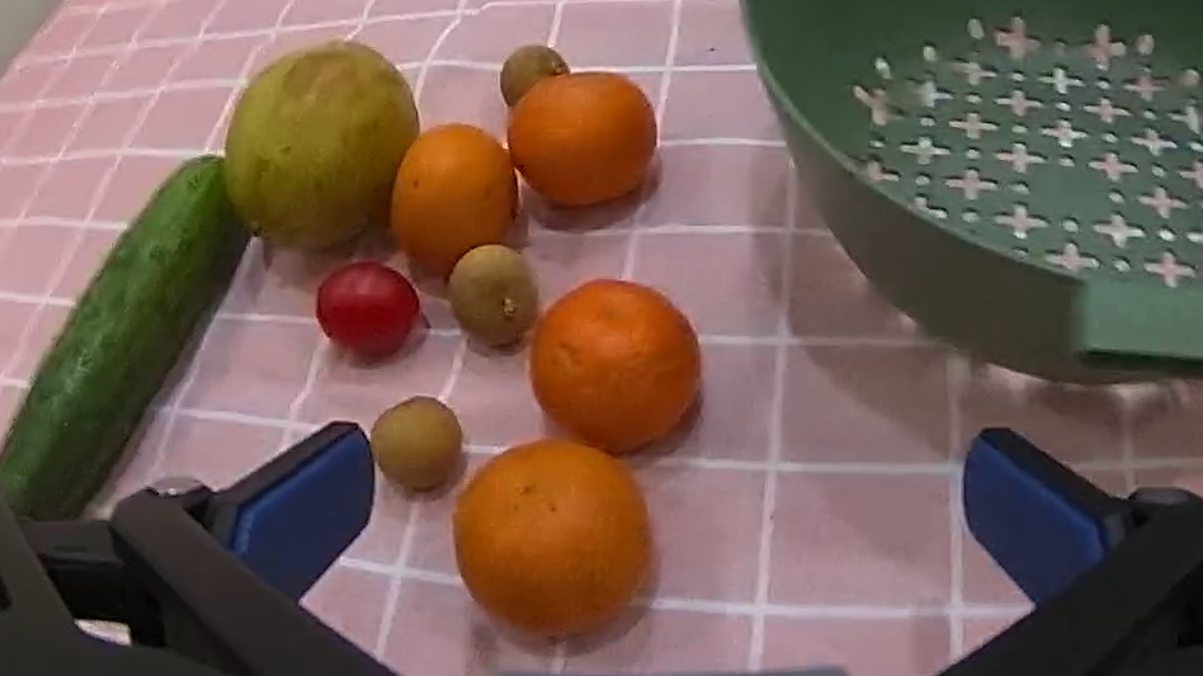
- Suppose the robot is aiming for the cucumber but is positioned above the red tomato seen at [364, 303] by mistake. To fix this, should it move left or right?
= left
- Looking at the front of a transparency of this image, is the small brown fruit seen at [491, 292] on the left or right of the cucumber?
= right
- Standing equally far from each, which of the red tomato seen at [364, 303] or the big green-yellow fruit seen at [321, 131] would call for the shorter focal length to fill the shot?
= the big green-yellow fruit
- Someone mistakenly called the smaller of these two the bigger one. Which did they call bigger, the big green-yellow fruit seen at [321, 131] or the small brown fruit seen at [491, 292]?
= the small brown fruit
- Which of the image's two halves, left or right, should you print if you want the red tomato seen at [364, 303] in the print?
= left
